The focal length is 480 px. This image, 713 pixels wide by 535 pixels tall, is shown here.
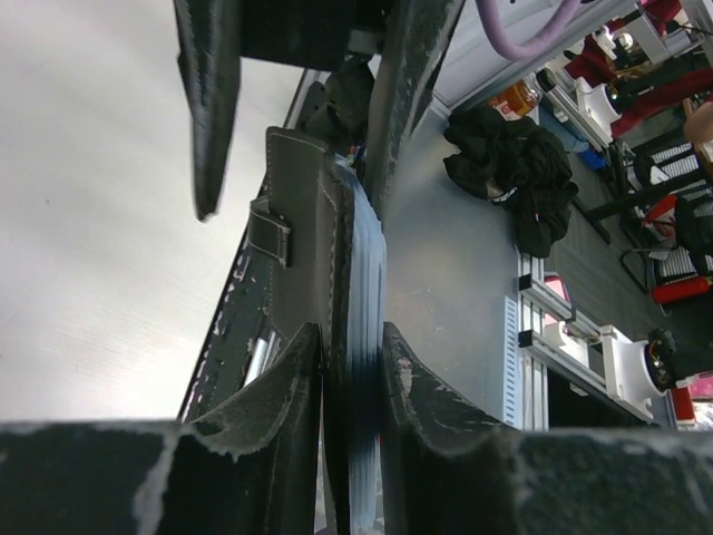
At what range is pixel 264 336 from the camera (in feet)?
1.651

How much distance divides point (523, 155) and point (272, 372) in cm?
87.1

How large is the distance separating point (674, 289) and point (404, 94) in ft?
15.014

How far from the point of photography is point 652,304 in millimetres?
3891

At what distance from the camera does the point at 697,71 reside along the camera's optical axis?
1.273m

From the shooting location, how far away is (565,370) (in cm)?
85.3

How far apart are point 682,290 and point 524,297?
3.810 m

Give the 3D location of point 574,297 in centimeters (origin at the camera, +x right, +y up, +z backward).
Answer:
(133.2, -18.0, -294.4)

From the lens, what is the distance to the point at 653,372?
0.920 meters

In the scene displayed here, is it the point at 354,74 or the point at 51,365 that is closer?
the point at 51,365

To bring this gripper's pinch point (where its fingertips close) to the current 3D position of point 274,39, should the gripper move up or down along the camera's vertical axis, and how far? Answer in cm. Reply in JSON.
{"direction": "up", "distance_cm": 10.3}

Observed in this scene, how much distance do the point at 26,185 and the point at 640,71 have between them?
1.455 meters

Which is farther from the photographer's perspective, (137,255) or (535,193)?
(535,193)

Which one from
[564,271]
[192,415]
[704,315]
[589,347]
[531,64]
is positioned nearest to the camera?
[192,415]

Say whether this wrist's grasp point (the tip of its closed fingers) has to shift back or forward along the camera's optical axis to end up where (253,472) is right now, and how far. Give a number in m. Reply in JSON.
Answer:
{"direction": "back", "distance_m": 0.103}

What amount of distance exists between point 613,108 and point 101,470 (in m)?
1.621

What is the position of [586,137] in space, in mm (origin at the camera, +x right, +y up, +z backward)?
(690, 390, -1442)

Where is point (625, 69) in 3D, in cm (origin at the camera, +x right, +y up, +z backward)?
(73.3, 53.9, -130.6)

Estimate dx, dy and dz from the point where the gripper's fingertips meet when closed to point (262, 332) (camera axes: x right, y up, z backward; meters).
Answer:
(-0.096, -0.049, -0.354)

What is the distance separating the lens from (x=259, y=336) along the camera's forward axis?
0.500 meters

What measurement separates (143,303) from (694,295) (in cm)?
453.2

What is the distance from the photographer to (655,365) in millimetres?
927

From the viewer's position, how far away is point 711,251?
344.5cm

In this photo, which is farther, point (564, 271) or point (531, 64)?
point (564, 271)

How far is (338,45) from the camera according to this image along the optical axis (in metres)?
0.178

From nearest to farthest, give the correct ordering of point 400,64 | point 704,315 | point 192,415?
1. point 400,64
2. point 192,415
3. point 704,315

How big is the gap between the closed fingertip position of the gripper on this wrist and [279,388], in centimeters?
6.0
